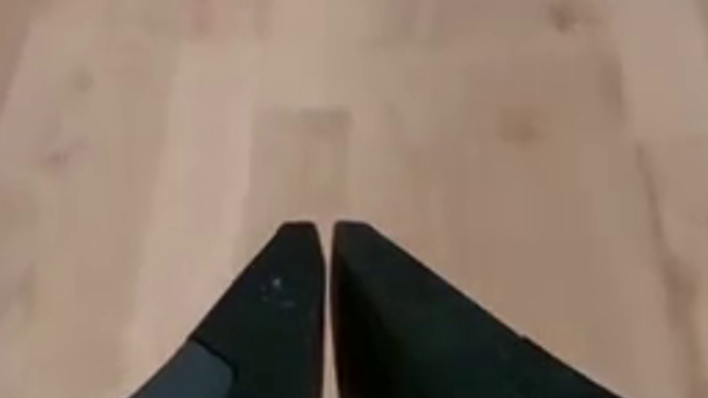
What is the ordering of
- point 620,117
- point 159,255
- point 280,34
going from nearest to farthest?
point 159,255, point 620,117, point 280,34

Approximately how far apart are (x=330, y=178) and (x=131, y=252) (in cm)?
10.2

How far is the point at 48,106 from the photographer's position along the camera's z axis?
1.534 feet

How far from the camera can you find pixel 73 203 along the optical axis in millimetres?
433

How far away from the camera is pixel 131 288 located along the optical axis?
0.408 meters

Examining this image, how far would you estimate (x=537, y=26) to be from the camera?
494mm

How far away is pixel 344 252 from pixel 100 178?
0.367 meters

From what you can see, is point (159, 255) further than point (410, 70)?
No

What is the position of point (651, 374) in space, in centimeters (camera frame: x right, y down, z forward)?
(11.7, 7.0, 38.6)

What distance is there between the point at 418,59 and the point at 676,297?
0.566 feet

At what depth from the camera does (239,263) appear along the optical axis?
0.415 m

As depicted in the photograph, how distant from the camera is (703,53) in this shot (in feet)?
1.581

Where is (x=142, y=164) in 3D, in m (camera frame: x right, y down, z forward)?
(-0.108, -0.017, 0.446)

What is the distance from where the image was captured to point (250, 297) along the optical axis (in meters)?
0.084

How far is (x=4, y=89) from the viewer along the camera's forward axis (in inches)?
18.72

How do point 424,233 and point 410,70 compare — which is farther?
point 410,70

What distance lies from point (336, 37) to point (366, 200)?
0.109 metres

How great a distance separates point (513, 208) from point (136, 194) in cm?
18.0

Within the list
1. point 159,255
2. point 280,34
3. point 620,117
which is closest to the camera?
point 159,255

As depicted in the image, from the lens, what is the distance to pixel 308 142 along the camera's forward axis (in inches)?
17.83

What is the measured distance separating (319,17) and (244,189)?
12.1cm

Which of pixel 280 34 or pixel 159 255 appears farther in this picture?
pixel 280 34

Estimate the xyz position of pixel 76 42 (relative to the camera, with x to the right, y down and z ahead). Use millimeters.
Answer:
(-160, -89, 493)
